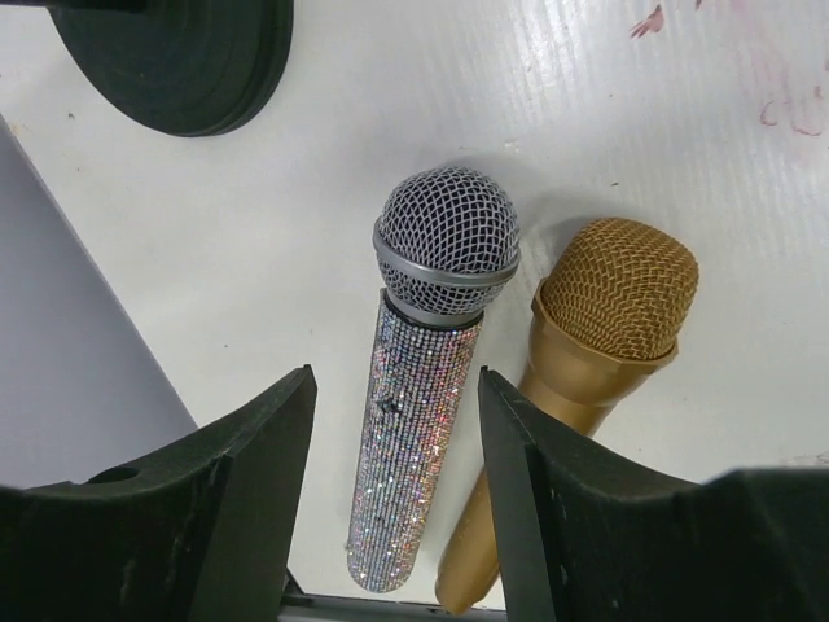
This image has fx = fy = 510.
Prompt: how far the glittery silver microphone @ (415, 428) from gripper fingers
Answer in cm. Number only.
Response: 6.0

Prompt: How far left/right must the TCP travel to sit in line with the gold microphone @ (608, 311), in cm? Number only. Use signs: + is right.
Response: 6.3

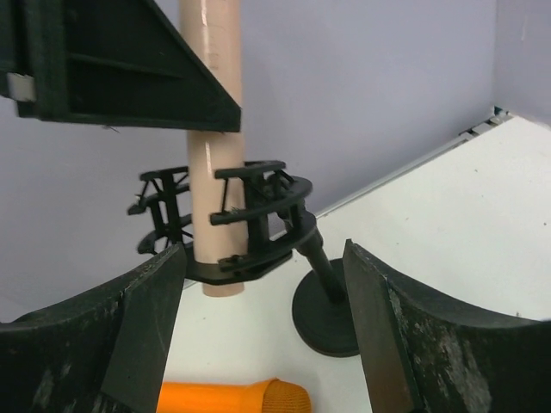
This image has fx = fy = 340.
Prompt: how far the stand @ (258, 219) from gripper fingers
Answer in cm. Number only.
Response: 2.3

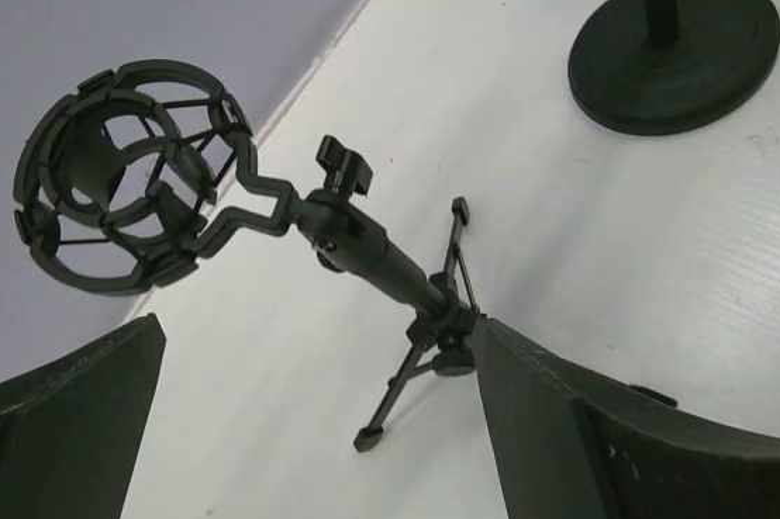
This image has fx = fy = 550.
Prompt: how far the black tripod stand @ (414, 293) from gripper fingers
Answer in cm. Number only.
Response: 10.0

